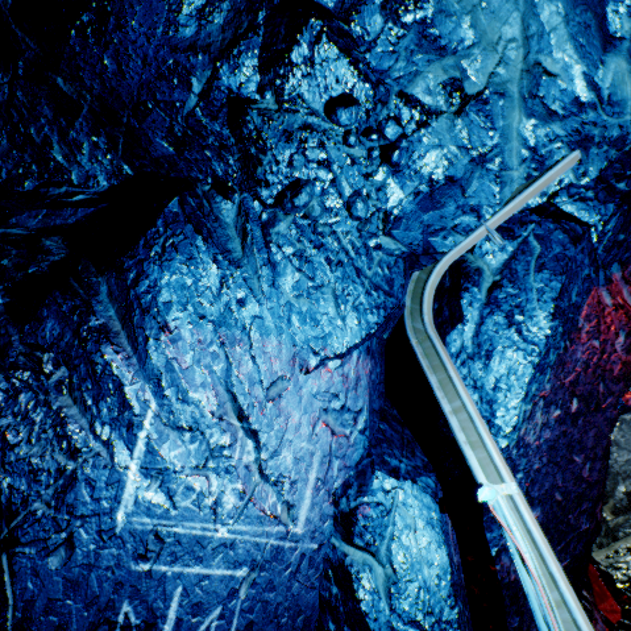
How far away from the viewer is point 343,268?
3100mm

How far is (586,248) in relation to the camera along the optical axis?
137 inches

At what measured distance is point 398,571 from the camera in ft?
9.31

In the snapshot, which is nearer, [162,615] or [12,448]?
[12,448]

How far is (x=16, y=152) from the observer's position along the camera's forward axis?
2.28m

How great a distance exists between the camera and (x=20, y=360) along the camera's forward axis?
1980 mm

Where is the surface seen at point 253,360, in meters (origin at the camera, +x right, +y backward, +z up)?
(-0.41, -2.71, -0.29)

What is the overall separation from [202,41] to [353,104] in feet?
2.92

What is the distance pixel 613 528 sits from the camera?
49.2ft

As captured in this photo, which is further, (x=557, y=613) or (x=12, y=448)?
(x=557, y=613)

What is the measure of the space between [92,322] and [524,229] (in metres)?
3.21

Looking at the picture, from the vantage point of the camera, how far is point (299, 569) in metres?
2.76

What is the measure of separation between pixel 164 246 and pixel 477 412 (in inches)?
96.2

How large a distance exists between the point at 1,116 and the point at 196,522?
2478mm

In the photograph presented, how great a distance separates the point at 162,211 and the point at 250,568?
7.25 ft

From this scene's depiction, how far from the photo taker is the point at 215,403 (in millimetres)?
2502

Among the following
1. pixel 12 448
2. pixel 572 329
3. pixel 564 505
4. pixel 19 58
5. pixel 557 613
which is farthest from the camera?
pixel 564 505

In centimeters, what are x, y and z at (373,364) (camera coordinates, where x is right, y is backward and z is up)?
(46, -343, -40)

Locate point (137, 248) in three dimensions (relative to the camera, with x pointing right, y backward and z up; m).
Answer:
(-1.00, -2.30, 0.37)

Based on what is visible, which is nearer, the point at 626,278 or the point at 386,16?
the point at 386,16

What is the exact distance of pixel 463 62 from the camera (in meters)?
2.64

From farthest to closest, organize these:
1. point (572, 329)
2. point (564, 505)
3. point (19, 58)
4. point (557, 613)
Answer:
1. point (564, 505)
2. point (572, 329)
3. point (557, 613)
4. point (19, 58)

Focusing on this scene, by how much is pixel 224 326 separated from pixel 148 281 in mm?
535
